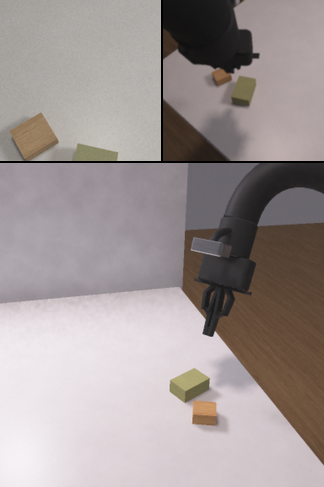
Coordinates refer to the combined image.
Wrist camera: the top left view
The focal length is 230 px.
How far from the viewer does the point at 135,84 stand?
32.8 centimetres

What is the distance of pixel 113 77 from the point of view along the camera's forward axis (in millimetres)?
333

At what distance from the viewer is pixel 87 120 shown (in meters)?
0.304

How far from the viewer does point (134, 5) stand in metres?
0.392

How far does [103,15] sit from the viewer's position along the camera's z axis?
38.3 centimetres

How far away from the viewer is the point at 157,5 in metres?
0.392

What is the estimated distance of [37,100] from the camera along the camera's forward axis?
0.316 meters

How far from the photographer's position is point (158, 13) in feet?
1.263
